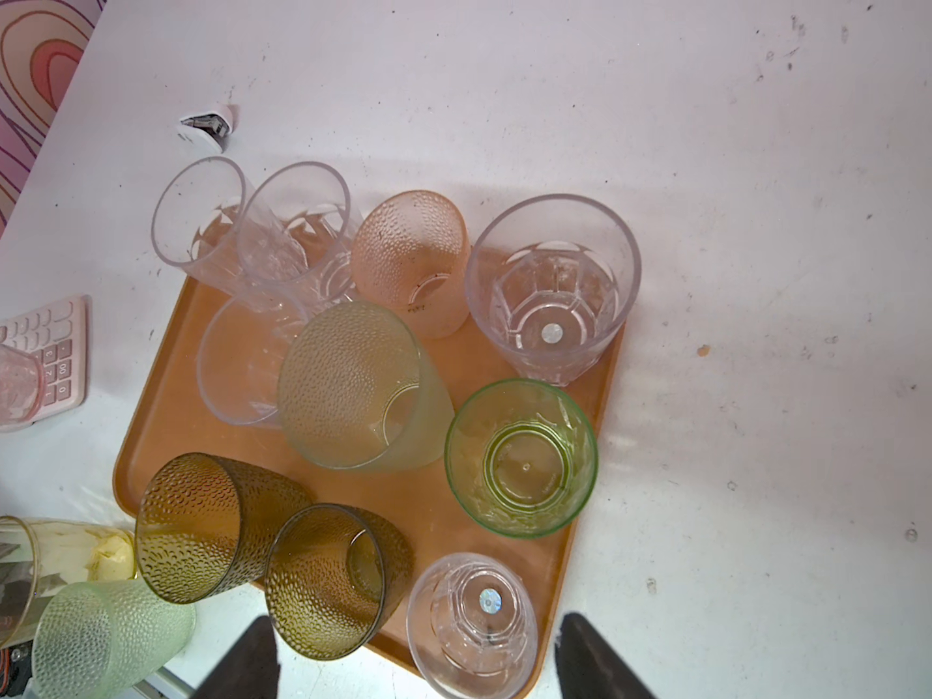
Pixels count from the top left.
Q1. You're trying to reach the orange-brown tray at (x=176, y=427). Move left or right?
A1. Looks like left.

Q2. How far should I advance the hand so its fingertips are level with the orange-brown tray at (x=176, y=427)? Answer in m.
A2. 0.276 m along the approach axis.

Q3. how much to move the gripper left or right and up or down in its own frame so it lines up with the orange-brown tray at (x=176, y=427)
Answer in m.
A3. Go 0.203 m to the left and 0.119 m down.

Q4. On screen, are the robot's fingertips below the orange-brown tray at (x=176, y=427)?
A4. Yes.

